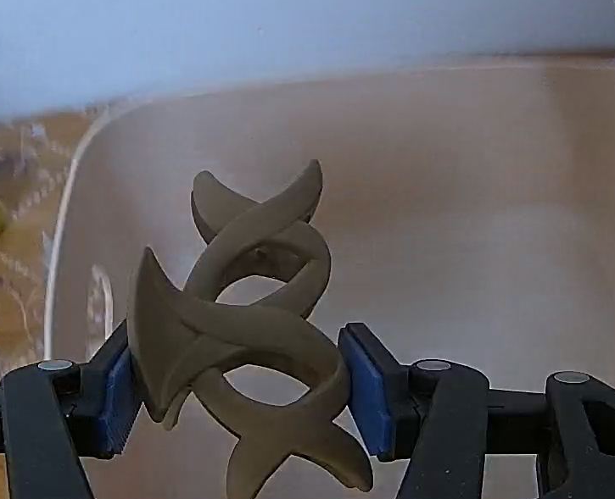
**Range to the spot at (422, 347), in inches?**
12.6 inches

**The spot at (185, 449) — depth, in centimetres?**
29.1 centimetres

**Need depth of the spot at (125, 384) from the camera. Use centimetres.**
11.4 centimetres

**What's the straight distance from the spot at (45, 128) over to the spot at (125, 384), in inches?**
13.1 inches

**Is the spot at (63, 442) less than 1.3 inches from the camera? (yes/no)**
no

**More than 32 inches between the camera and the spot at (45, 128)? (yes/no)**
no

